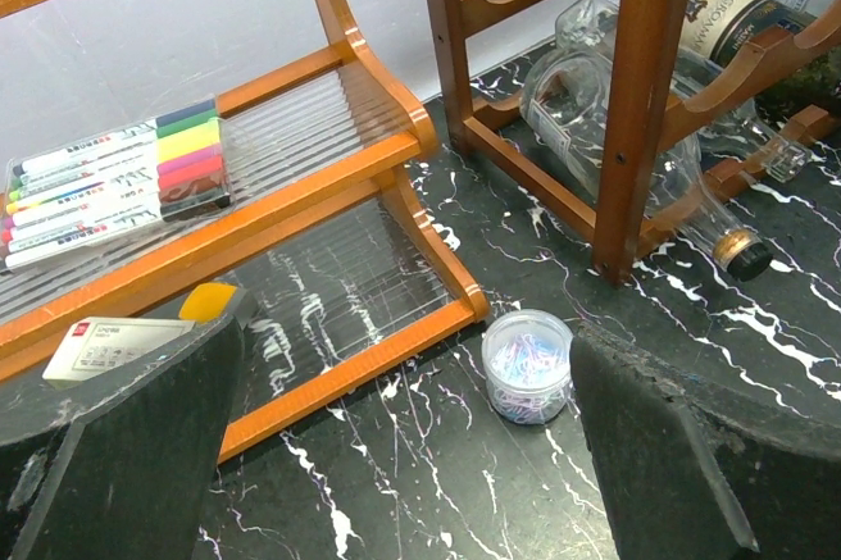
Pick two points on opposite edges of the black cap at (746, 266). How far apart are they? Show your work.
Actual size ≈ 2.6 cm
Edges: (736, 277), (766, 247)
Size in pixels = √((766 - 736)² + (277 - 247)²) = 42 px
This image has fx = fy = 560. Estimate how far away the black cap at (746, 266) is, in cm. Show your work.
Distance = focal length · actual size / size in pixels = 560 · 2.6 / 42 = 34.7 cm
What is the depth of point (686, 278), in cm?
42.3
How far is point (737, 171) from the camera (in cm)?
43.3
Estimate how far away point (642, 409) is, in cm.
10.3
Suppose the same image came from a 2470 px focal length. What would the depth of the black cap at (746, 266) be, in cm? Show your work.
Distance = focal length · actual size / size in pixels = 2470 · 2.6 / 42 = 152.9 cm
